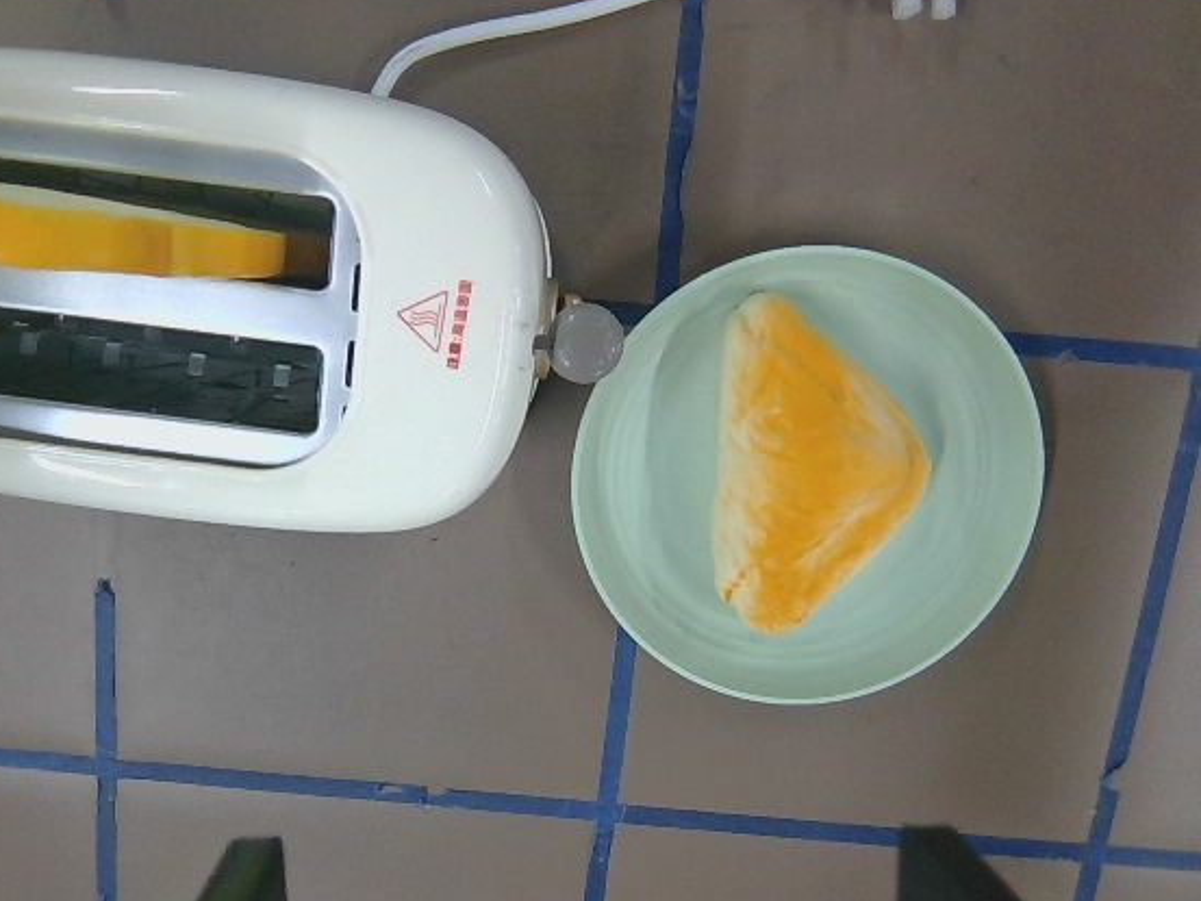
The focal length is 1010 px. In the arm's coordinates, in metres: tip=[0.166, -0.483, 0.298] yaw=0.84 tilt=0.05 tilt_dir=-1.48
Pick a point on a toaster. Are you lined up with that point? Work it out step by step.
Toaster: pixel (344, 391)
Spot straight below the gripper: (559, 519)
Error right in the picture ≈ -0.064 m
Error up in the picture ≈ 0.067 m
Picture right, in the arm's axes = (cos(yaw), sin(yaw)) = (cos(0.84), sin(0.84)) = (0.667, 0.745)
Picture up, in the arm's axes = (-sin(yaw), cos(yaw)) = (-0.745, 0.667)
Move = error right * picture right + error up * picture up = -0.064 * (0.667, 0.745) + 0.067 * (-0.745, 0.667) = (-0.093, -0.003) m
New position = tip + move = (0.166, -0.483) + (-0.093, -0.003) = (0.073, -0.486) m
Length of the move = sqrt((-0.093)^2 + (-0.003)^2) = 0.093 m
Lined up (within 0.02 m)? 0.093 >= 0.02, so no
